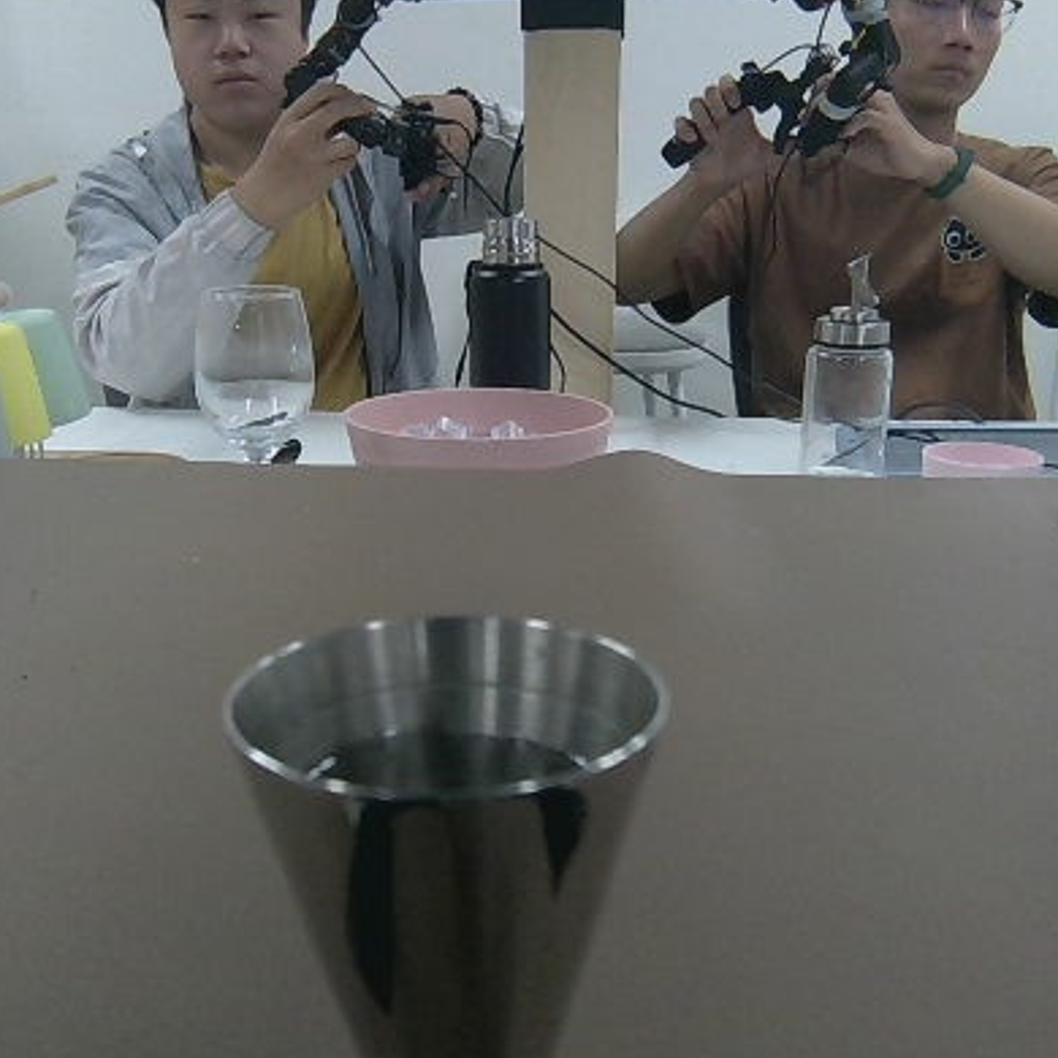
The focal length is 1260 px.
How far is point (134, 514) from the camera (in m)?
0.632
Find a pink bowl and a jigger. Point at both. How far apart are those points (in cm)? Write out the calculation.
Pink bowl: pixel (579, 435), depth ≈ 85.3 cm
Jigger: pixel (470, 747), depth ≈ 15.5 cm
Gap in the image plane ≈ 11.1 cm
Depth gap = 85.3 - 15.5 = 69.8 cm
Straight-line distance = √(gap in the image plane² + depth gap²) = √(11.1² + 69.8²) = 70.7 cm
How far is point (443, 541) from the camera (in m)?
0.584
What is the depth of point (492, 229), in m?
1.080
